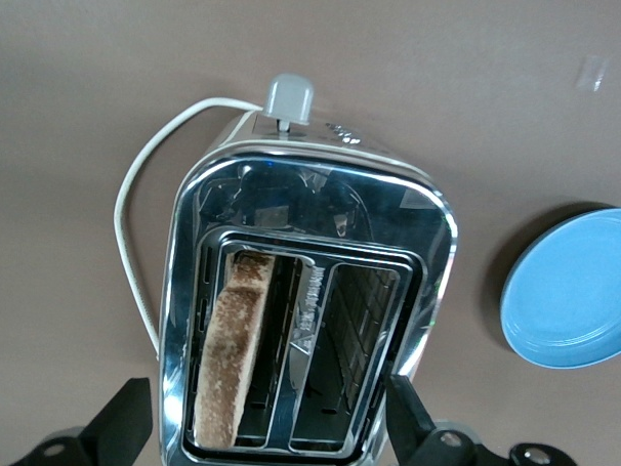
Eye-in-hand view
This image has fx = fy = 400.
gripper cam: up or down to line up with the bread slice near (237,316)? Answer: up
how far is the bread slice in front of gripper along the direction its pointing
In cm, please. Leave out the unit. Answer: 1.5
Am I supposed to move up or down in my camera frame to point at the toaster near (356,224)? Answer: up
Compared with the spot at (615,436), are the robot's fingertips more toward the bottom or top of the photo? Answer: top
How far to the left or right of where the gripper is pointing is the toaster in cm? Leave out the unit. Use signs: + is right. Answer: +4.0
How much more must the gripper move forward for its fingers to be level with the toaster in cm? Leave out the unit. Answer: 3.9
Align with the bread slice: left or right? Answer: left
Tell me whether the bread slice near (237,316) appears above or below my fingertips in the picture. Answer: above
